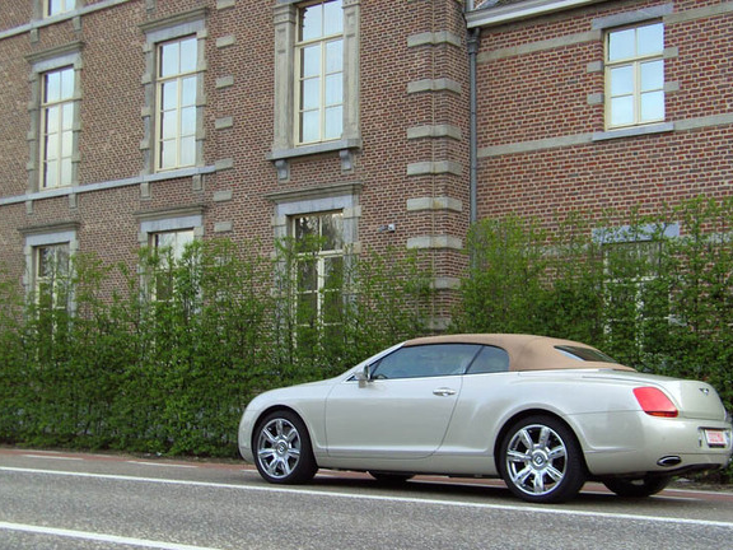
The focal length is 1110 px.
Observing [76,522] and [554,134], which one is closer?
[76,522]

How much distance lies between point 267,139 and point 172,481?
33.5 feet

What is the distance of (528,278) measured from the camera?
14.1 meters

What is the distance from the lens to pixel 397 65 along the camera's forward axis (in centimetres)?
1851

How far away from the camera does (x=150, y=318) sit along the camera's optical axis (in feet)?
57.6

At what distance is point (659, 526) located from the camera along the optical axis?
24.8 ft

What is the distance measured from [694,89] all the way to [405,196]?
4.77 metres

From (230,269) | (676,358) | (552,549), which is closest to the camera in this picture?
(552,549)

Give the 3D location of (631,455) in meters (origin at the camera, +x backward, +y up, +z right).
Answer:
(-8.91, -1.44, 2.12)

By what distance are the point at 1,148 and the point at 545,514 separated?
19.7 metres

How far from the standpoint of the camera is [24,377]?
63.5ft

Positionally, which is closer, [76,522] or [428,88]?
[76,522]

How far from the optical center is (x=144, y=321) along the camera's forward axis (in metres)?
17.7

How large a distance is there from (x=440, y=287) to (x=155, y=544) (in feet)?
36.8

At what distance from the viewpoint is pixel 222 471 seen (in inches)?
519

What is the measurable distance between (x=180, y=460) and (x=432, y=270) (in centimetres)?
484

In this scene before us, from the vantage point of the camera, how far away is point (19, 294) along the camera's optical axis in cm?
2247

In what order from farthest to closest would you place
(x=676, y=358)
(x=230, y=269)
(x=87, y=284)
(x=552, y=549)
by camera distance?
(x=87, y=284), (x=230, y=269), (x=676, y=358), (x=552, y=549)

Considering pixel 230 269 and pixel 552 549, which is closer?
pixel 552 549

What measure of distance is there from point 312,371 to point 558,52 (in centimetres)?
655

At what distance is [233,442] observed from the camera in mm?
16176

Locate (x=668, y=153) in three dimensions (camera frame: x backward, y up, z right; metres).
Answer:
(-16.49, 1.80, 4.47)

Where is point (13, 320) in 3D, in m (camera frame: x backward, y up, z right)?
(-19.78, -0.80, -6.26)
